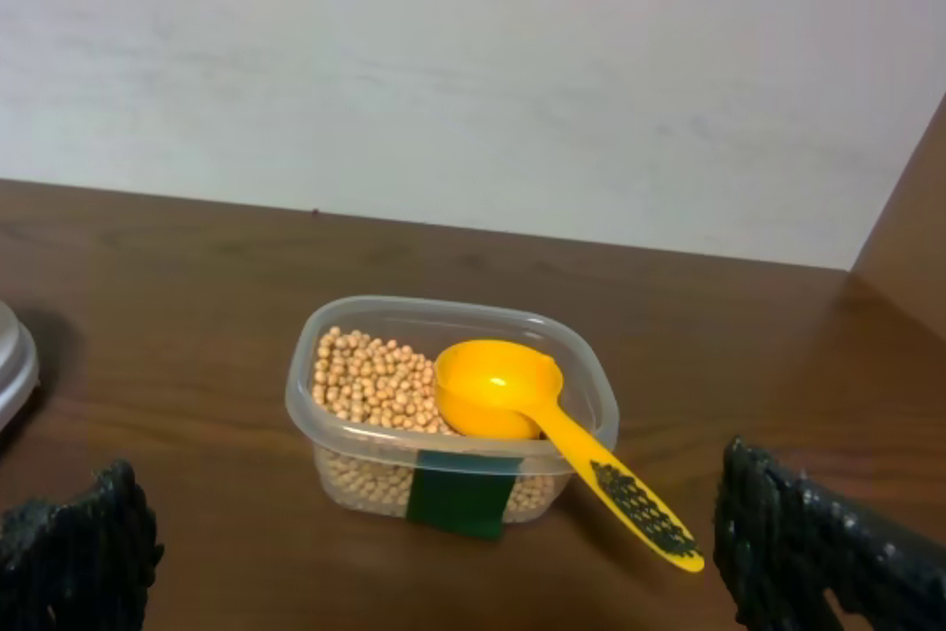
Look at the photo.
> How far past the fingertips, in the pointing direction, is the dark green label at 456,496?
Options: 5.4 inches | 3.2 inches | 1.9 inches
5.4 inches
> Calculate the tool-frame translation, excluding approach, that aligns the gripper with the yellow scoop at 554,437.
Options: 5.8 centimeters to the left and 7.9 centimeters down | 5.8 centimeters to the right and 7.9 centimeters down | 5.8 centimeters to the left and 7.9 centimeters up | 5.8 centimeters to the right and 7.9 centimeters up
5.8 centimeters to the right and 7.9 centimeters down
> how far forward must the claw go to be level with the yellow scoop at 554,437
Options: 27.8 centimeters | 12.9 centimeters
12.9 centimeters
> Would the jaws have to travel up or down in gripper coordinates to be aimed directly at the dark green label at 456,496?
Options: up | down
down
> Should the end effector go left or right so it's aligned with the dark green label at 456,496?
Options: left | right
right
